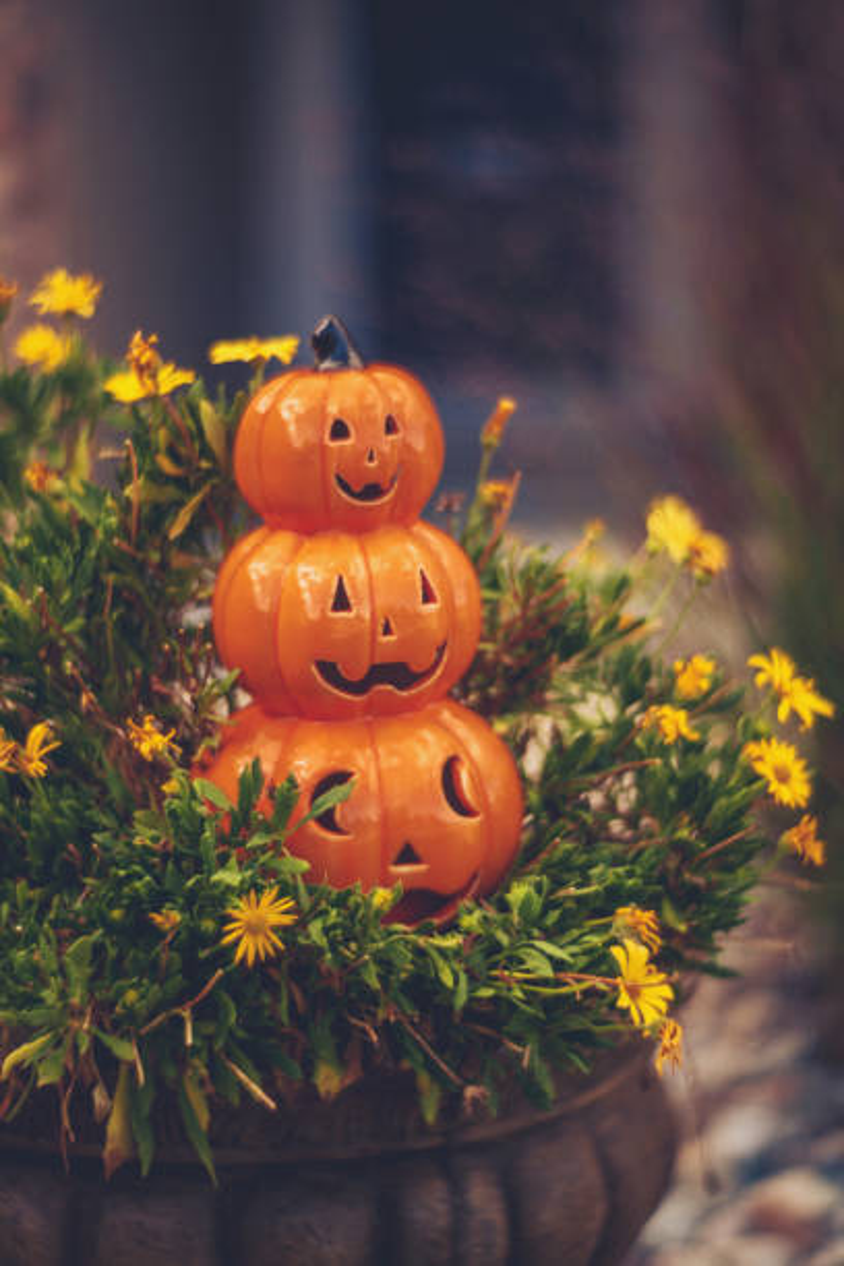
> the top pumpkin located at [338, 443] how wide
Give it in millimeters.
About 96 millimeters.
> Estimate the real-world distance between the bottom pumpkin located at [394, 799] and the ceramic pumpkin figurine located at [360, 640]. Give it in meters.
About 0.074 meters.
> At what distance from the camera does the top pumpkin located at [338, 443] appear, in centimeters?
Roughly 91.3 centimeters.
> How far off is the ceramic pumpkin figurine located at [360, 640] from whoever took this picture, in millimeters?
Maybe 908 millimeters.
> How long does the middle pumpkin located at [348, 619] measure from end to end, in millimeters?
I'd put the middle pumpkin located at [348, 619] at 121 millimeters.
